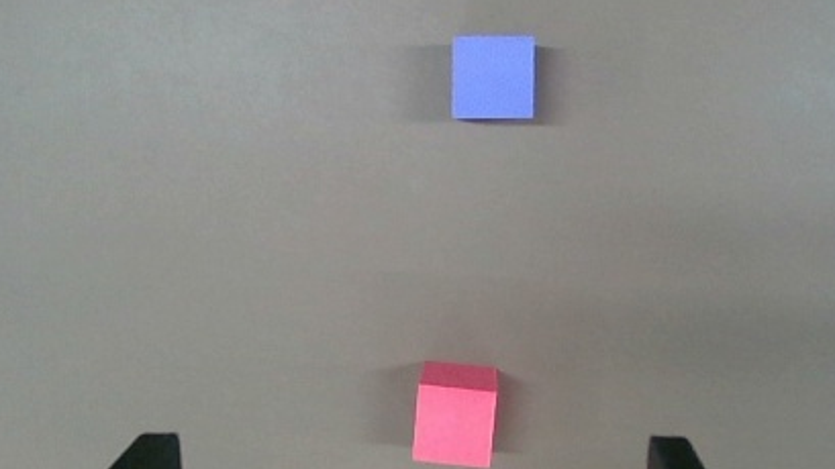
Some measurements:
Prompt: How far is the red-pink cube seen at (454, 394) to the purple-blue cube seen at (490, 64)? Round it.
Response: 25 cm

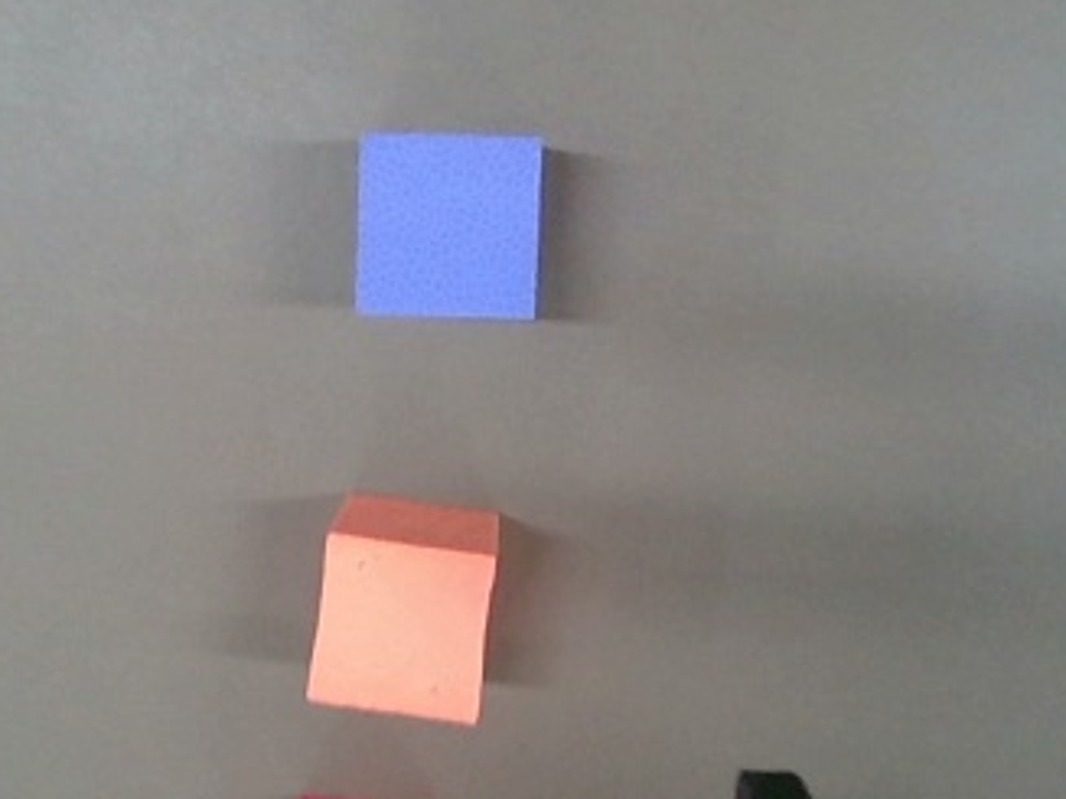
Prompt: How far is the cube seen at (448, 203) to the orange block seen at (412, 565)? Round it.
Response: 12 cm

